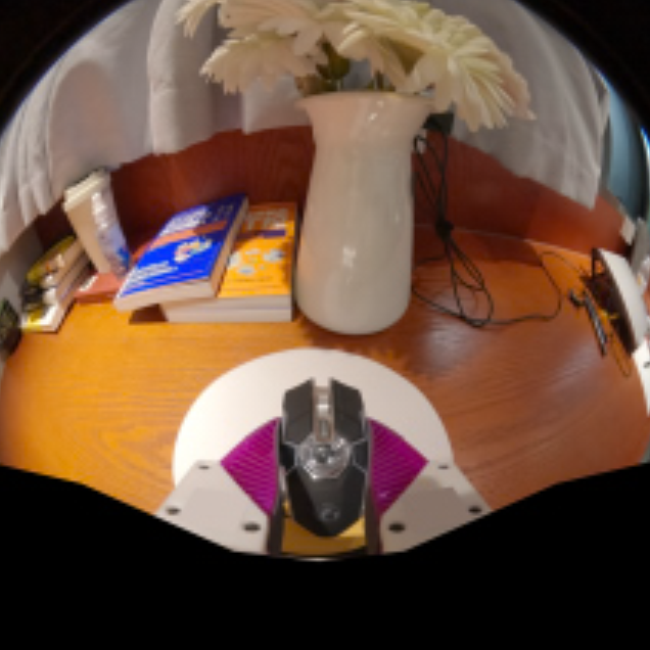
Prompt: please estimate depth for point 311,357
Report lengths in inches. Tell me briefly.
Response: The camera is separated from point 311,357 by 9.9 inches.

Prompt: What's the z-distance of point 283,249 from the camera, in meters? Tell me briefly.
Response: Measured from the camera, point 283,249 is 0.306 meters away.

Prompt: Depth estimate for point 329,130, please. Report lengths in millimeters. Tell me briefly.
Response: The depth of point 329,130 is 151 millimeters.

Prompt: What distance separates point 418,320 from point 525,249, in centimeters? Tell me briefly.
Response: Going straight from point 418,320 to point 525,249 covers 35.8 centimeters.

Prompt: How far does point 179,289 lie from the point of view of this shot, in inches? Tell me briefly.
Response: Point 179,289 sits 9.6 inches from the camera.

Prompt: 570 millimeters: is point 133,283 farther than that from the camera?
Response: Nope.

